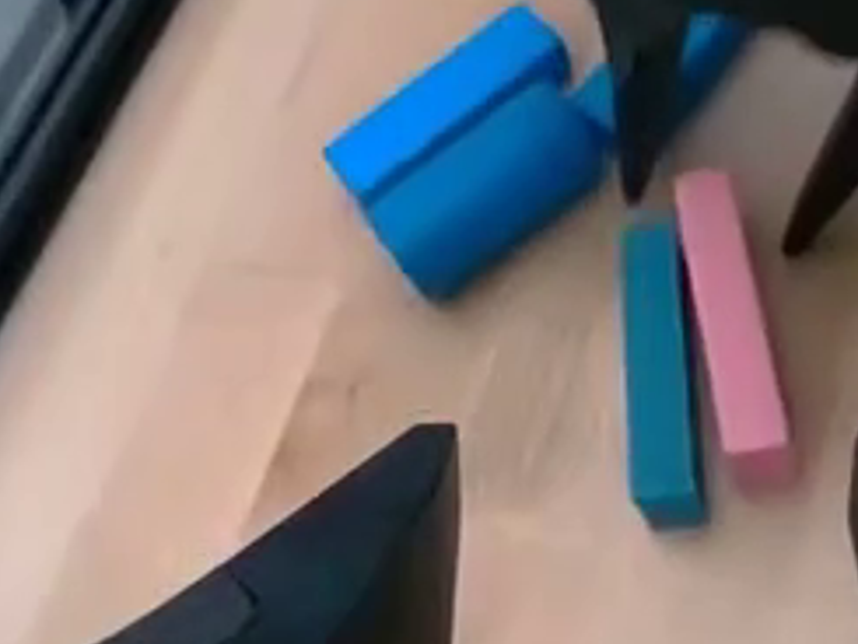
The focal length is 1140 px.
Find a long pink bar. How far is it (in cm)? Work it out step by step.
Position in the image: (709, 229)
Endpoints: (701, 174), (764, 486)
Size in pixels = sqrt((764 - 701)^2 + (486 - 174)^2) = 318 px
Physical size: about 7.8 cm
Depth = focal length * physical size / size in pixels = 1140 * 7.8 / 318 = 28.0 cm
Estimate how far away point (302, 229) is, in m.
0.340
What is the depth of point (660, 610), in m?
0.259
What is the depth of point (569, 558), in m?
0.270
